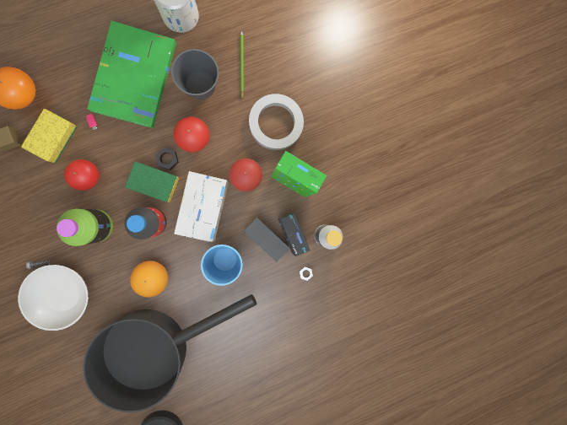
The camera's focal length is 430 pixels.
deeper object, the bottle at (83,227) vs the point at (465,359): The point at (465,359).
depth reading for the block at (6,138): 852 mm.
Distance (the pen at (241,65), the bottle at (83,227)): 443 mm.
